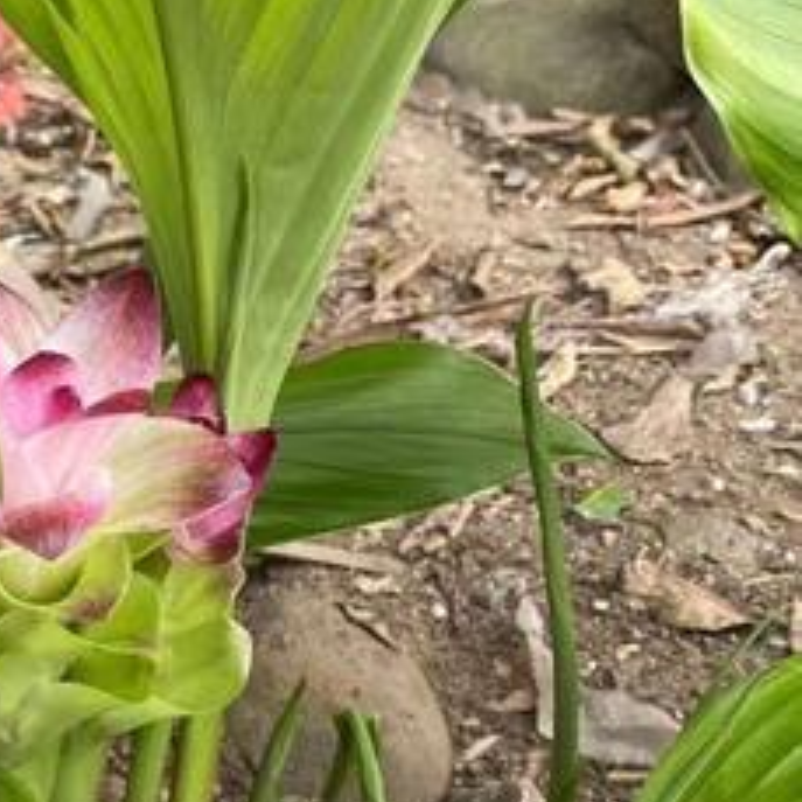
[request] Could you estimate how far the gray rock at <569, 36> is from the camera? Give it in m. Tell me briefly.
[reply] Roughly 1.92m.
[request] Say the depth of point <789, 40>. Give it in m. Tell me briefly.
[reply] 1.02m.
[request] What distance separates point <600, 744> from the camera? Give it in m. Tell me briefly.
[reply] Roughly 1.30m from the viewpoint.
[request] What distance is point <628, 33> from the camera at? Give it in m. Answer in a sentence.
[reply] I'd say 1.90m.
